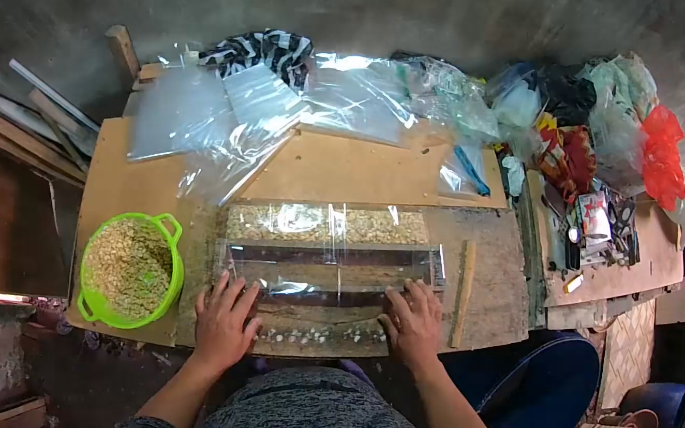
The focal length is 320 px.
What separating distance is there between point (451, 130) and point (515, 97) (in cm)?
23.1

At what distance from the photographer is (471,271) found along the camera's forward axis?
0.627m

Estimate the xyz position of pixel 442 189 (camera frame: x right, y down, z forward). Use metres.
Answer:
(0.230, -0.054, 0.702)

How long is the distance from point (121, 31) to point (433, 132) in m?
0.829

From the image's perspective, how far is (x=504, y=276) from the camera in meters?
0.640

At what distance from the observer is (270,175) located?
2.121ft

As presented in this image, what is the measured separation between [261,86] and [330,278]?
1.558 ft

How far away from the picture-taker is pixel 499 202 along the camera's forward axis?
721mm

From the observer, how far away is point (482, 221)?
668 mm

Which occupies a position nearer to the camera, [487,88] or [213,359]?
[213,359]

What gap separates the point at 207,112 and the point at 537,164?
0.848m

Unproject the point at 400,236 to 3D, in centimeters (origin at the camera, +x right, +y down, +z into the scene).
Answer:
(10.9, 4.1, 58.7)

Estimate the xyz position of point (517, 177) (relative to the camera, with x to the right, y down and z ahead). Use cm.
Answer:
(47.4, -9.6, 75.6)

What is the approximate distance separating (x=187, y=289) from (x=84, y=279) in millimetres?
204

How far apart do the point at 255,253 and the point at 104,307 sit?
1.023 ft

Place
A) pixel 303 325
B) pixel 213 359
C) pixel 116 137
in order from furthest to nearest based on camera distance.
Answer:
pixel 116 137, pixel 303 325, pixel 213 359

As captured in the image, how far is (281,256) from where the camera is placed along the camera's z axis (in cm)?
57.7

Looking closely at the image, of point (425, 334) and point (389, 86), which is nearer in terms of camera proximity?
point (425, 334)

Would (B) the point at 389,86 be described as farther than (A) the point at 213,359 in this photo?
Yes

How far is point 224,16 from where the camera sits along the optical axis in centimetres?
61.3

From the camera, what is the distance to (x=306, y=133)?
694 millimetres

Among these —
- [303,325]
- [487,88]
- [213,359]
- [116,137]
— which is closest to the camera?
[213,359]

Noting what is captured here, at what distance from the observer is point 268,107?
0.691 meters
